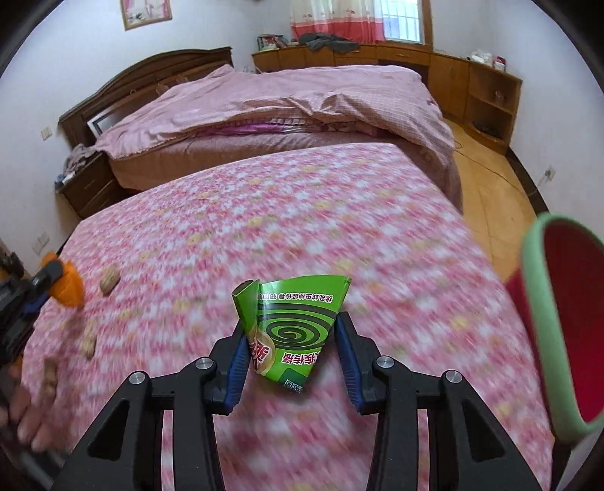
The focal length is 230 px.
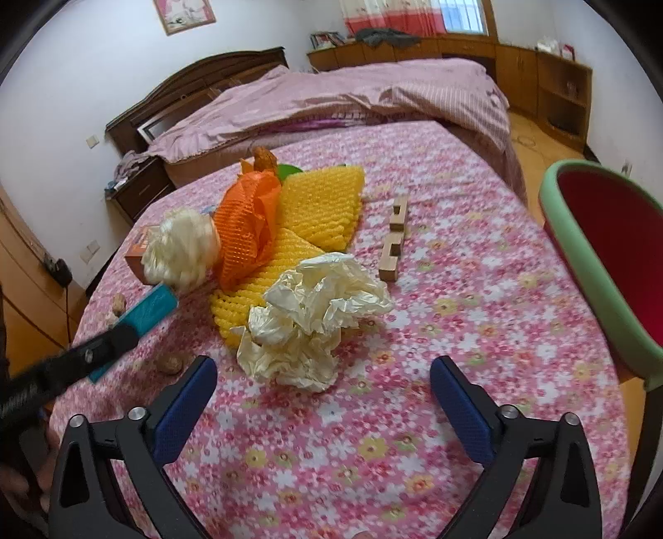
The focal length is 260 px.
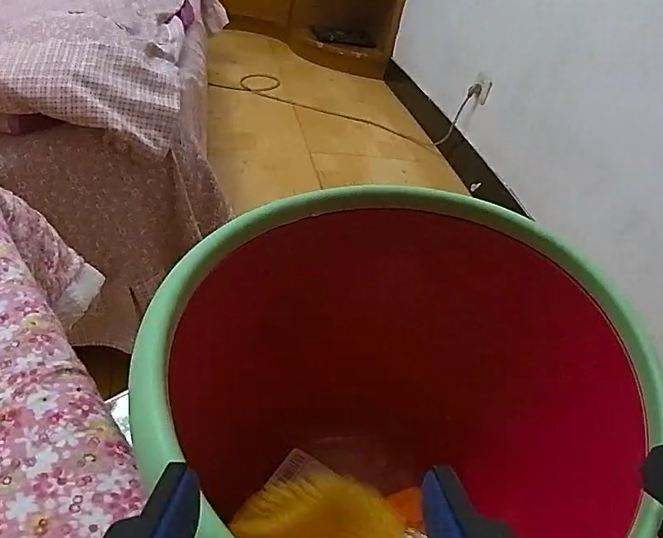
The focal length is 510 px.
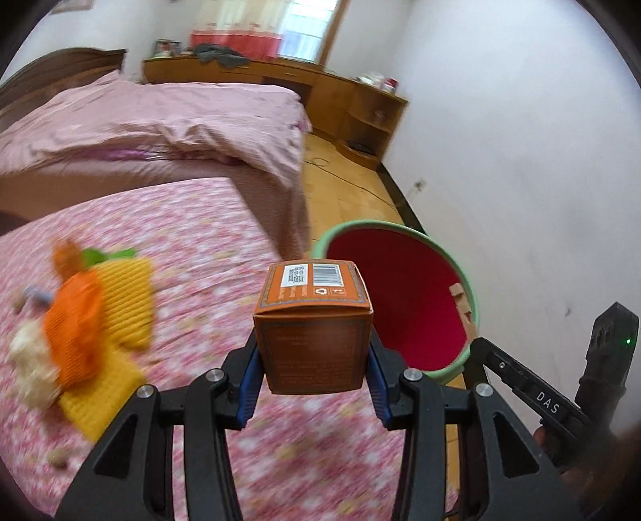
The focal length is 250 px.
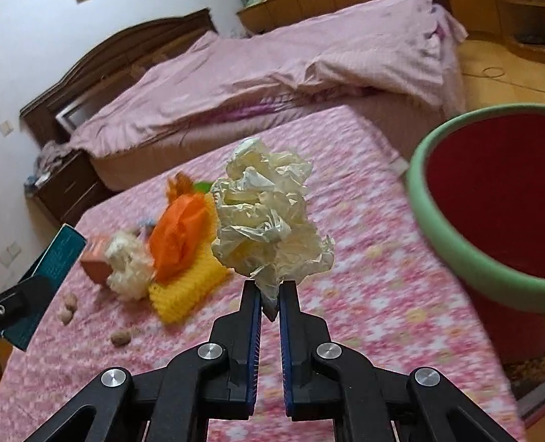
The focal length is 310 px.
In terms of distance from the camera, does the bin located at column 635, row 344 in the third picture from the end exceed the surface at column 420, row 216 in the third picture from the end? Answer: nope
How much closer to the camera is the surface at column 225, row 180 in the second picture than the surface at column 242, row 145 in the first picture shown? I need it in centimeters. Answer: 32.8 centimeters
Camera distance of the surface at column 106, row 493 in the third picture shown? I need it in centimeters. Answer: 14.8 centimeters
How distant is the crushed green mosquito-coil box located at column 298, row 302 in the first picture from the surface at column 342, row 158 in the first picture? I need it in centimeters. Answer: 20.6 centimeters
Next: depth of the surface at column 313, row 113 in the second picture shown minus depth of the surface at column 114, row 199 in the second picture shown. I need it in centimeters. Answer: -41.7 centimeters
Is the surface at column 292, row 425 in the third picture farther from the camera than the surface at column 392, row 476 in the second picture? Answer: yep
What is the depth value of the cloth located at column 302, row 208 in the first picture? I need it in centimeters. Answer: 20.5 centimeters
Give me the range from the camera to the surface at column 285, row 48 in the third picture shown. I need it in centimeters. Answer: 246.7 centimeters
